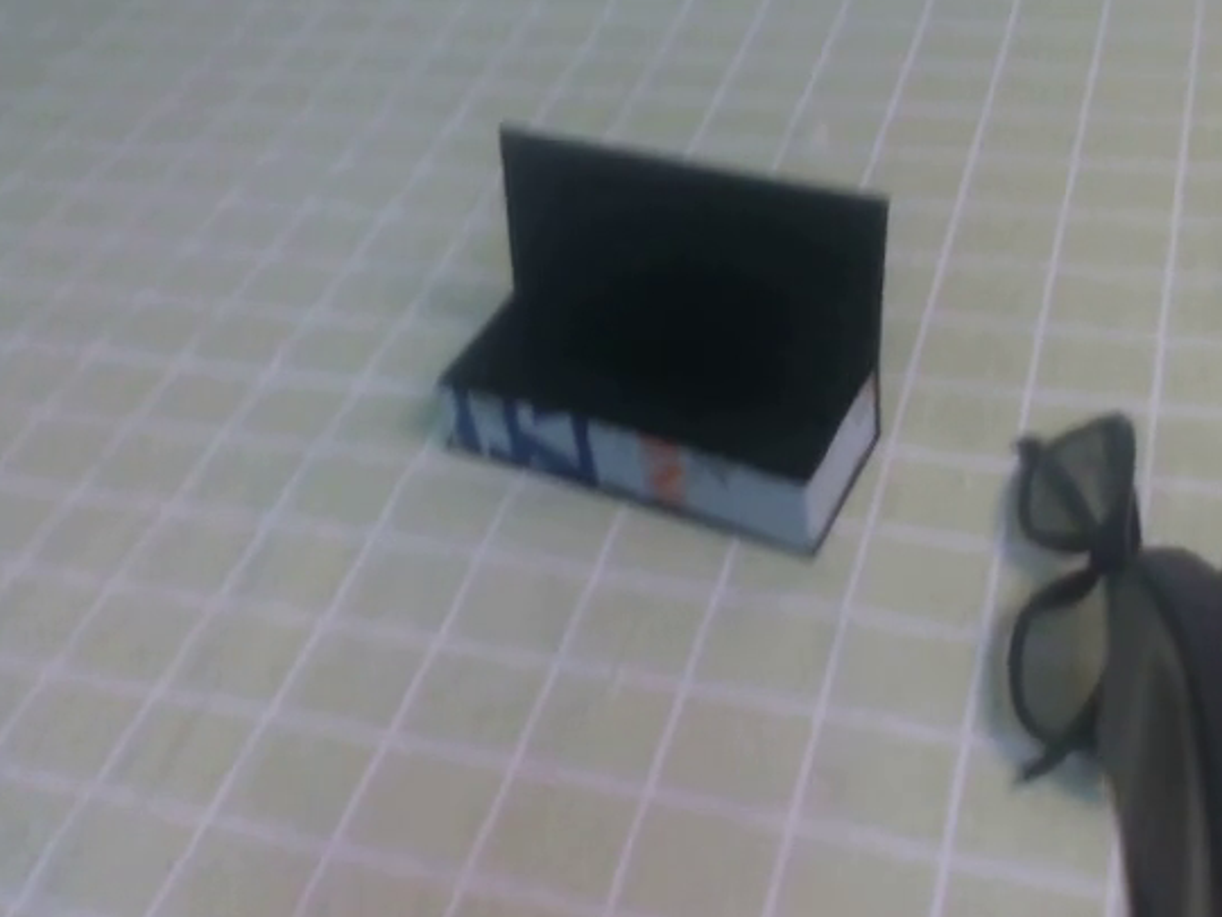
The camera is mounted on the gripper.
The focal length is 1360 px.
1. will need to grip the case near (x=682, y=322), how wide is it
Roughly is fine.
Approx. 0.16 m
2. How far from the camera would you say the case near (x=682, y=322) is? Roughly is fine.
Approx. 0.53 m
